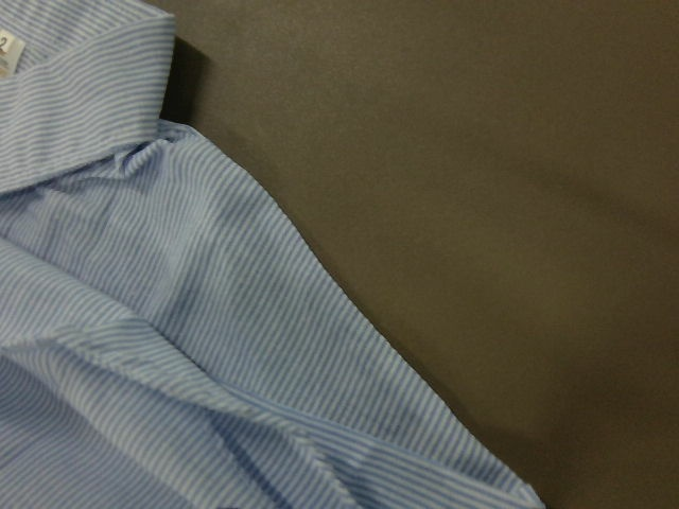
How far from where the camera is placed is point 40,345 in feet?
0.538

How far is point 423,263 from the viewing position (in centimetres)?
16.3

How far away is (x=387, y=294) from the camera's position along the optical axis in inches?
6.53

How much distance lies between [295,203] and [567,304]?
0.096 metres

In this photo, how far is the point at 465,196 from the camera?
0.162 meters

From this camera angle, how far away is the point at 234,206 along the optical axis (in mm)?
174

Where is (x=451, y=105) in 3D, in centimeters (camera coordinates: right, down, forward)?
(3.7, -5.0, 16.5)

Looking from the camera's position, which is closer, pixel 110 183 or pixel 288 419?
pixel 288 419

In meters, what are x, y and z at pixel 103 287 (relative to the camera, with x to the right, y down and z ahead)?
(-0.092, 0.014, 0.191)

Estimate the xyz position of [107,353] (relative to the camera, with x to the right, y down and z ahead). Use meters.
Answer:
(-0.077, 0.033, 0.161)

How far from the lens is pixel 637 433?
14.4cm

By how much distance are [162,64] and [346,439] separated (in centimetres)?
14.8

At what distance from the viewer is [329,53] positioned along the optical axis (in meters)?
0.178

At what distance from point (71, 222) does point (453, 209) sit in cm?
14.8

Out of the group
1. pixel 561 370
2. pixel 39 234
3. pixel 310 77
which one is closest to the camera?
pixel 561 370

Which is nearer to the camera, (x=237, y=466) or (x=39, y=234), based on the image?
(x=237, y=466)

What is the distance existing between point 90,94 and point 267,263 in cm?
9.7

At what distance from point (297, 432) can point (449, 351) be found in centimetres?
5.6

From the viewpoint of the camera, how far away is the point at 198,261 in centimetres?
17.6

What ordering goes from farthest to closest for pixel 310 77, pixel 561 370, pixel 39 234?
pixel 39 234 → pixel 310 77 → pixel 561 370

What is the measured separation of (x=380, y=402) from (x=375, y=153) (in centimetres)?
8.4

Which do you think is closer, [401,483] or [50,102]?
[401,483]

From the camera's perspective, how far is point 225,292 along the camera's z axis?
0.174m
